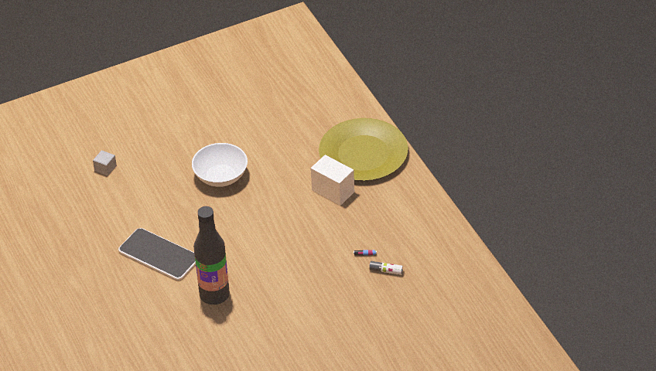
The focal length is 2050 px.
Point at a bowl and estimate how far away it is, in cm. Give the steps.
Position in the image: (220, 164)
Opposite edges: (192, 165), (246, 165)
Apparent span = 246 − 192 = 54 px
True span ≈ 11.2 cm
Distance from the camera = focal length × true span ÷ apparent span = 2050 × 11.2 ÷ 54 = 425.2 cm
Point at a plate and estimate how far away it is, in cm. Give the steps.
Position in the image: (365, 147)
Opposite edges: (319, 149), (407, 149)
Apparent span = 407 − 319 = 88 px
True span ≈ 18.4 cm
Distance from the camera = focal length × true span ÷ apparent span = 2050 × 18.4 ÷ 88 = 428.6 cm
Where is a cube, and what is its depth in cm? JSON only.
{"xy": [104, 163], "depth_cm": 425.1}
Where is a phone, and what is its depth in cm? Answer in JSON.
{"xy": [158, 253], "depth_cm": 410.1}
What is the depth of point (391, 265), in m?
4.044
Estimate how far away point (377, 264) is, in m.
4.047
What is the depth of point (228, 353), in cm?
392.3
